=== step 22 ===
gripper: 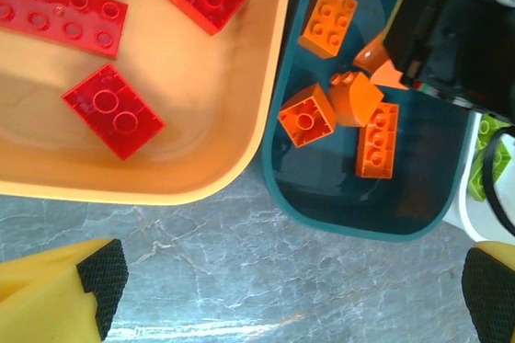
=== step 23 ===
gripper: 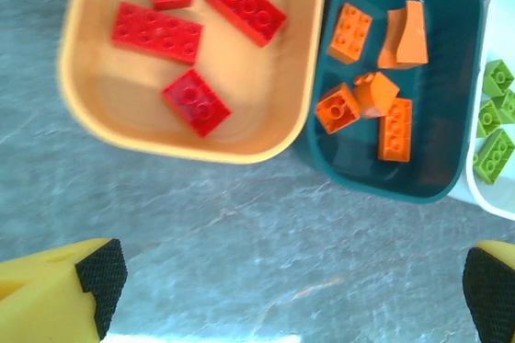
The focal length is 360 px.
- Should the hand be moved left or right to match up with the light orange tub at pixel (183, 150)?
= left
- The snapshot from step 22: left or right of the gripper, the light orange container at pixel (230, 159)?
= left
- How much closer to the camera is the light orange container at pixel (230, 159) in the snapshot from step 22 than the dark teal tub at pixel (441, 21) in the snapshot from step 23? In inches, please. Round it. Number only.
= 7
